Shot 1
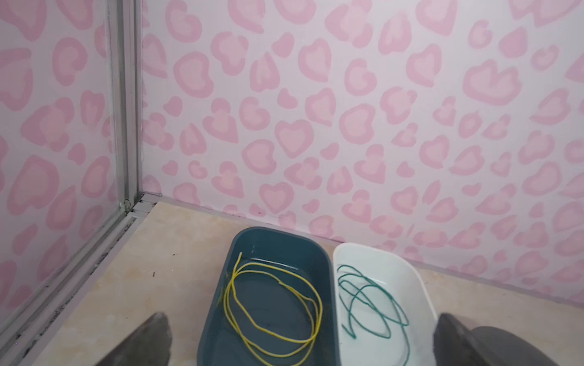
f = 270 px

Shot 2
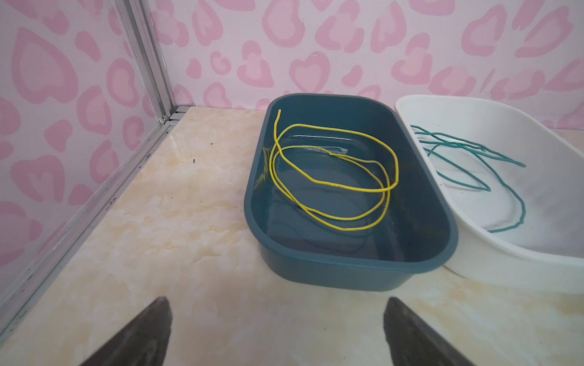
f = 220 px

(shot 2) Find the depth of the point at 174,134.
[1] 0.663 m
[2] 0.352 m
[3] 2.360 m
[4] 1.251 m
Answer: 2
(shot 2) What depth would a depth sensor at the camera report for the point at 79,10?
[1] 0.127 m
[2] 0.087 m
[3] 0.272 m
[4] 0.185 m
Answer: 3
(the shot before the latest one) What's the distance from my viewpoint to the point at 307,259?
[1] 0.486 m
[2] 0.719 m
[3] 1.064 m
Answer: 1
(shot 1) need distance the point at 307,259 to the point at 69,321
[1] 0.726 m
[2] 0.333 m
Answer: 2
